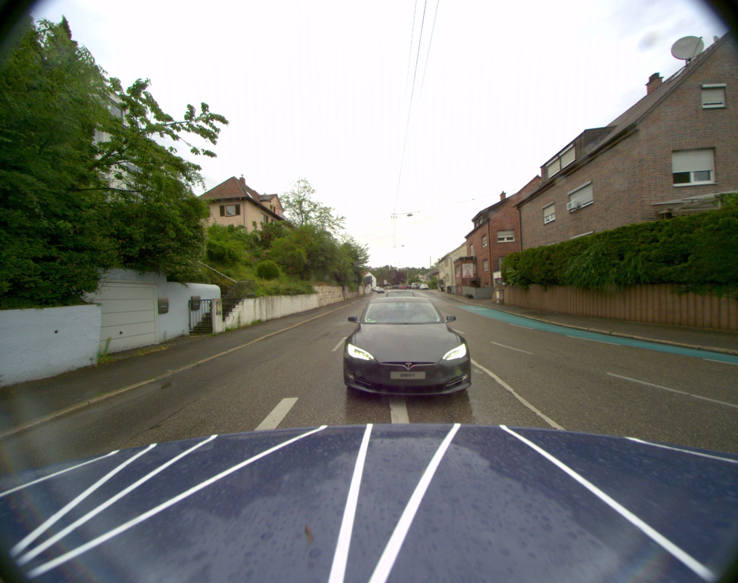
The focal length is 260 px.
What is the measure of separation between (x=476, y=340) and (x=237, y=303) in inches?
413

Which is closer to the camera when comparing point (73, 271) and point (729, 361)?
point (73, 271)

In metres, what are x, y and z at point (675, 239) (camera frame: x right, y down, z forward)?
(10.86, -1.96, 9.23)

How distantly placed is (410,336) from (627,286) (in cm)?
1198

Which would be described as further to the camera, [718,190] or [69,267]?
[718,190]

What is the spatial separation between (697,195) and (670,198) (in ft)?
3.69

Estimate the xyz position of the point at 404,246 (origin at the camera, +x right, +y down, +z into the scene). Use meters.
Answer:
(5.49, -7.85, 42.29)

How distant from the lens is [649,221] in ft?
38.8

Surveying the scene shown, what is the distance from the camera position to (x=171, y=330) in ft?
32.6

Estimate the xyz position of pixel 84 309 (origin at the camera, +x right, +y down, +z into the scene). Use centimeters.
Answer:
(-695, 37, 630)

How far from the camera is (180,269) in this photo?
8.98 m

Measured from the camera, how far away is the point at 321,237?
96.0ft

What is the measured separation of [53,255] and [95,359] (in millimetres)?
2509

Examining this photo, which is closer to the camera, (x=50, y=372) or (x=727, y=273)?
(x=50, y=372)

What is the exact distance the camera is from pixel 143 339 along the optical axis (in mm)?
8735

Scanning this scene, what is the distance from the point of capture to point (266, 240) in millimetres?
25324

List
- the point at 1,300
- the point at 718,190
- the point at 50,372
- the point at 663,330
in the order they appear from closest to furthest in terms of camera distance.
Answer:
the point at 1,300 → the point at 50,372 → the point at 663,330 → the point at 718,190

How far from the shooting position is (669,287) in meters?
9.73

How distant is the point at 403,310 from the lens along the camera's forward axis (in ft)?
17.3

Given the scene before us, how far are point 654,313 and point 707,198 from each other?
4.66 meters

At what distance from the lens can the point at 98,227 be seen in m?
6.96

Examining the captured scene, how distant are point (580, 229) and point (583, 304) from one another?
568 cm

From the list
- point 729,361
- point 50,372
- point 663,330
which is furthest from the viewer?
point 663,330
